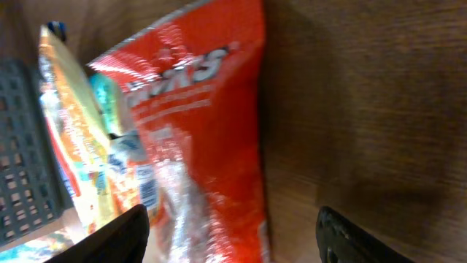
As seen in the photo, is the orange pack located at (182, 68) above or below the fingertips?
The orange pack located at (182, 68) appears above the fingertips in the photo.
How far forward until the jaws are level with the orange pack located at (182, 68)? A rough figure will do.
0.04 metres in the pointing direction.
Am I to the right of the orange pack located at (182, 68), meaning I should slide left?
yes
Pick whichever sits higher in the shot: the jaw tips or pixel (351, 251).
The jaw tips are higher in the shot.
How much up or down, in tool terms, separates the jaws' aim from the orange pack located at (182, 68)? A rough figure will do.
Just 0.05 metres up.
